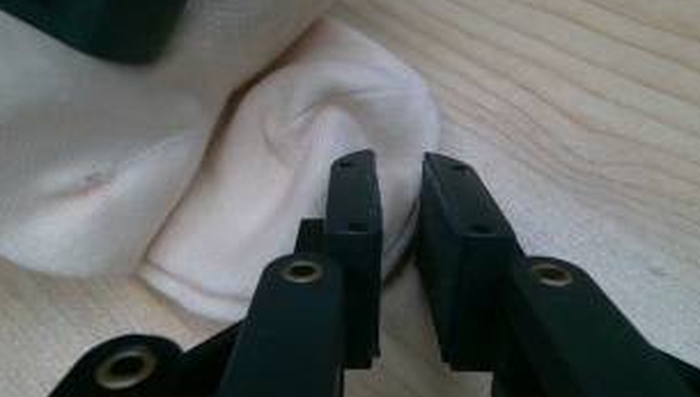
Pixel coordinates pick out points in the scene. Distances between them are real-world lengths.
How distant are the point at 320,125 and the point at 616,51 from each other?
0.082 meters

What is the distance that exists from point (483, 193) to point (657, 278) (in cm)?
4.9

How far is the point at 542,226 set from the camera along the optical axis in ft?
0.360

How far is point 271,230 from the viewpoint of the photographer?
0.318 ft

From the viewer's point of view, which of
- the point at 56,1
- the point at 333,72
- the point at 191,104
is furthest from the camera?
the point at 333,72

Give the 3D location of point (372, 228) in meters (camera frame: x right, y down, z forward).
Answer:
(0.003, 0.004, 0.072)

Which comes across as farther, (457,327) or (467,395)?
(467,395)

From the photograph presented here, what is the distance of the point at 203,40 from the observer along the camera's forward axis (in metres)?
0.085

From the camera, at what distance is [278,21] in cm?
9.7

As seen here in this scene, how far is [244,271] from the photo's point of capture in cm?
9.5

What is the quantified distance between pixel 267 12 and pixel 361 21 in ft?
0.179

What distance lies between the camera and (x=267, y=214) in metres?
0.099

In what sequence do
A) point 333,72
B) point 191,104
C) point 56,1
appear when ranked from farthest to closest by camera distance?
point 333,72 > point 191,104 > point 56,1

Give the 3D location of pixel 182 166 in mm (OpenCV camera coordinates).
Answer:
(-33, -6, 97)

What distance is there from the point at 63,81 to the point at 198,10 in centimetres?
2.7

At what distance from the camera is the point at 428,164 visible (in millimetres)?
93

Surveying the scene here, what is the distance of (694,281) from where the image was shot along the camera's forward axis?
10.1 centimetres

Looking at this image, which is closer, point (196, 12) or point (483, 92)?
point (196, 12)

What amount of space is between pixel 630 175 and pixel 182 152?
9.8 centimetres

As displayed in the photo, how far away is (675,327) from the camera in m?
0.098

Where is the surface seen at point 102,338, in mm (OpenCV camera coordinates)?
(-54, 31, 111)
